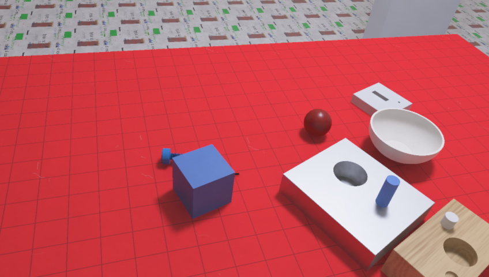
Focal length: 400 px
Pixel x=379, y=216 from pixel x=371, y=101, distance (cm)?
About 28.1 centimeters.
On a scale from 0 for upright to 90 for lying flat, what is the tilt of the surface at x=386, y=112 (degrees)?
About 8°.
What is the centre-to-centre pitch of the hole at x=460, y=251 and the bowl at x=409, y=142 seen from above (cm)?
About 21.3 centimeters.
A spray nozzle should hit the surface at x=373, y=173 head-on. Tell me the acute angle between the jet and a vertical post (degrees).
About 0°.
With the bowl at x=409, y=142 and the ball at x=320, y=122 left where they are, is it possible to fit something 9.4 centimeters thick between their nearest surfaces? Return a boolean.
False
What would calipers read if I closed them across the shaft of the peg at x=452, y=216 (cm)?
About 1.5 centimeters.
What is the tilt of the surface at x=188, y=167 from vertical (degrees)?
About 90°.
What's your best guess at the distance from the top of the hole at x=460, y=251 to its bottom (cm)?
About 1.9 centimeters.
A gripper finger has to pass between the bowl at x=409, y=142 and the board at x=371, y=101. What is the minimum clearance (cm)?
About 1.9 centimeters.
